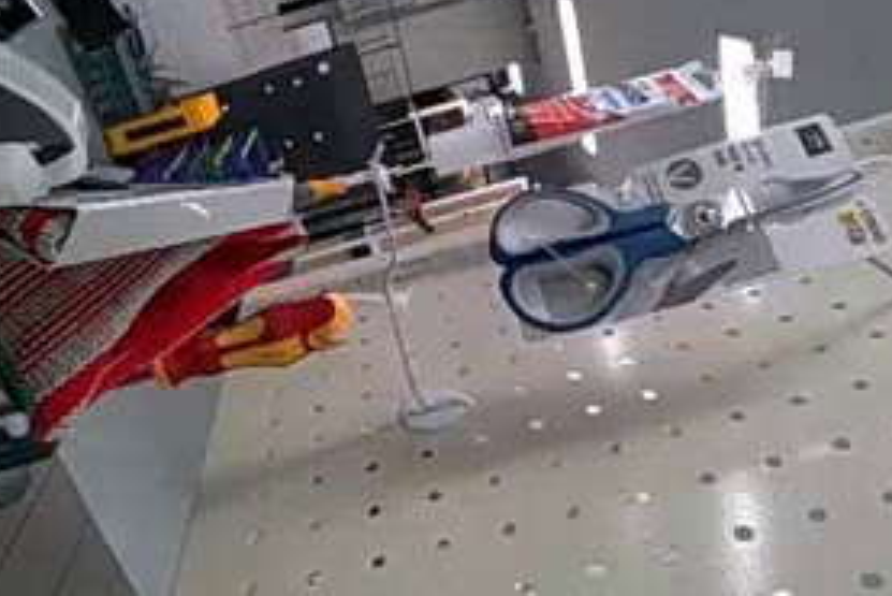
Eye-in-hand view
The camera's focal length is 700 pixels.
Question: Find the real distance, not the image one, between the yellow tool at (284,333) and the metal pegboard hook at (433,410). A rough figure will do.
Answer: That's roughly 4 inches.

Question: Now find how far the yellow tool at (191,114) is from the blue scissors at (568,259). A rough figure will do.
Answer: I'd say 111 inches.

